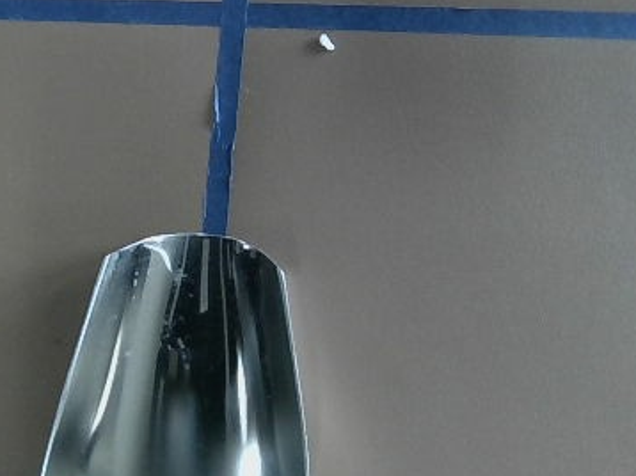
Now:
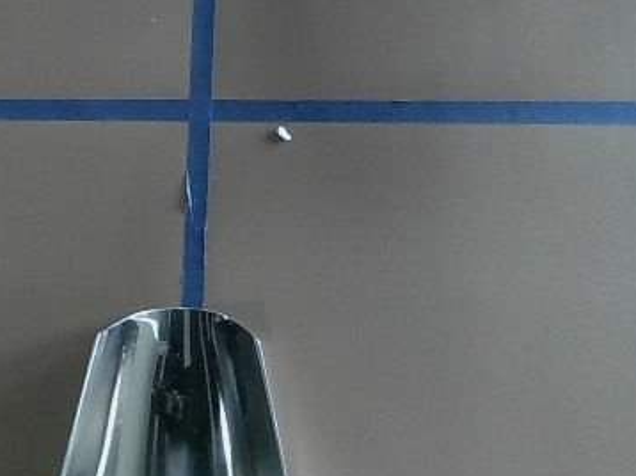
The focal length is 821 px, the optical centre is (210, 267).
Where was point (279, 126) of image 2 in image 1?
[322, 35]
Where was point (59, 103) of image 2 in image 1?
[80, 3]
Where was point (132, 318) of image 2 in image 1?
[145, 243]
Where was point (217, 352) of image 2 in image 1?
[236, 285]
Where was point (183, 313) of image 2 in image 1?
[203, 240]
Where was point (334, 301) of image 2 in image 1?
[373, 234]
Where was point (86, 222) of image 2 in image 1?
[103, 136]
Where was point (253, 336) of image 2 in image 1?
[278, 269]
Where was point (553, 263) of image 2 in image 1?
[629, 202]
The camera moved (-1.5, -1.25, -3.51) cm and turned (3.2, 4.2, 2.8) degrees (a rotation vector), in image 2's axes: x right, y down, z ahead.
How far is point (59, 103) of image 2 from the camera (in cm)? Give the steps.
In image 1: (80, 3)
Lens distortion: small
With the camera's turn undone = (80, 3) rotated by (-3.2, -4.2, -2.8) degrees = (8, 57)
Parallax in x = 8 - 59 = -51 px
Pixels from centre = 8 - 210 = -202 px
Depth = (focal length · move right - pixels from centre · move ahead) / parallax = (821 · (-1.5) - (-202) · (-3.51)) / (-51) = (-1231.5 - 709.02) / (-51) = -1940.52 / (-51) = 38.0 cm
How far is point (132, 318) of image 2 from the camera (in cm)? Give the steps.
In image 1: (145, 243)
Lens distortion: small
With the camera's turn undone = (145, 243) rotated by (-3.2, -4.2, -2.8) degrees = (84, 294)
Parallax in x = 84 - 132 = -48 px
Pixels from centre = 84 - 210 = -126 px
Depth = (focal length · move right - pixels from centre · move ahead) / parallax = (821 · (-1.5) - (-126) · (-3.51)) / (-48) = (-1231.5 - 442.26) / (-48) = -1673.76 / (-48) = 34.9 cm
